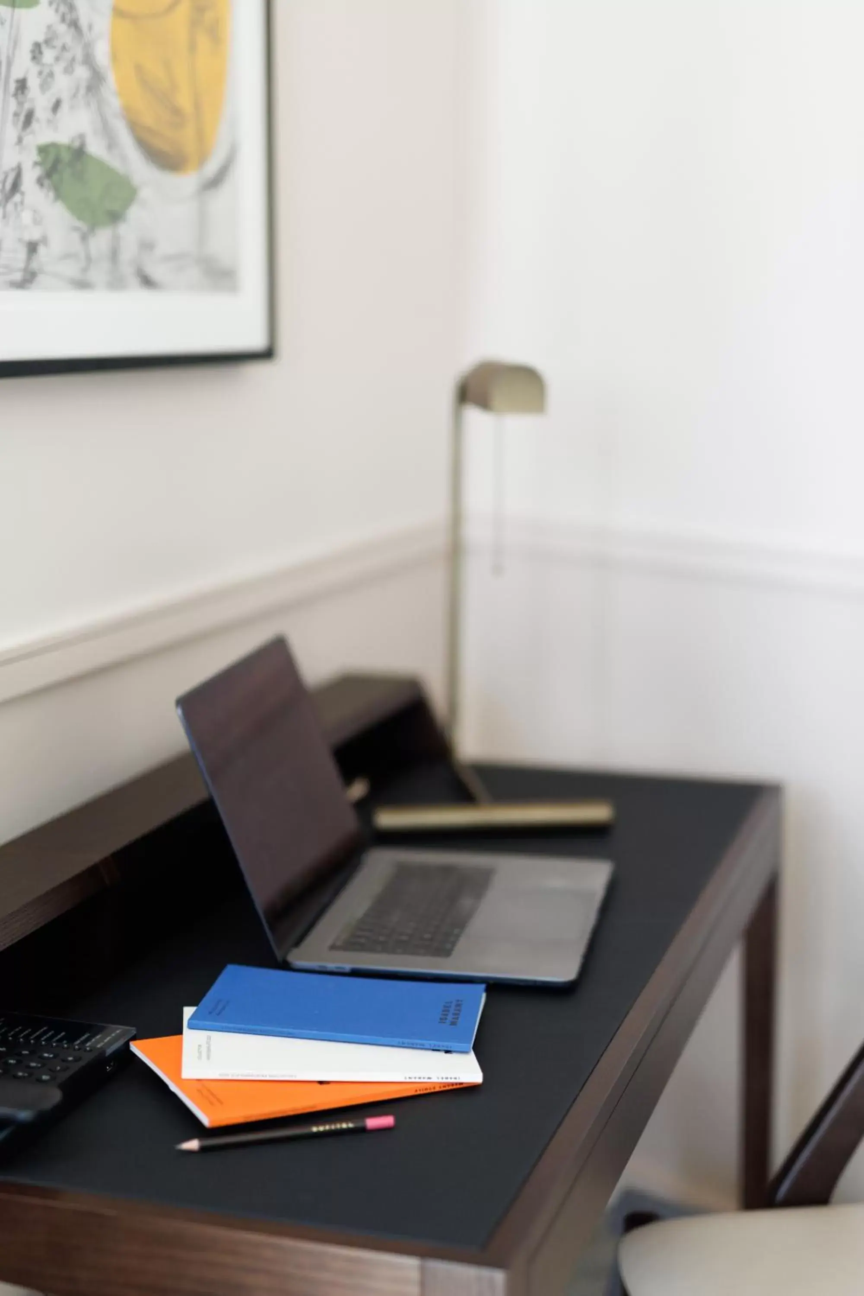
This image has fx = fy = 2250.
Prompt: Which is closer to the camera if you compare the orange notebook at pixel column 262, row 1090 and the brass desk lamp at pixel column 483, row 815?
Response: The orange notebook.

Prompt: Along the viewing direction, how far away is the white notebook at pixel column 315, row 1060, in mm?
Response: 1444mm.

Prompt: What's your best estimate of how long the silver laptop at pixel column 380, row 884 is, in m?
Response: 0.356m.

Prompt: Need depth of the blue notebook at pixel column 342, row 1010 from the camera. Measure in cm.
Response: 150.4cm.

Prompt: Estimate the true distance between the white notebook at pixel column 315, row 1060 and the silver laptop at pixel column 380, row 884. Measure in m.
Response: 0.321m.

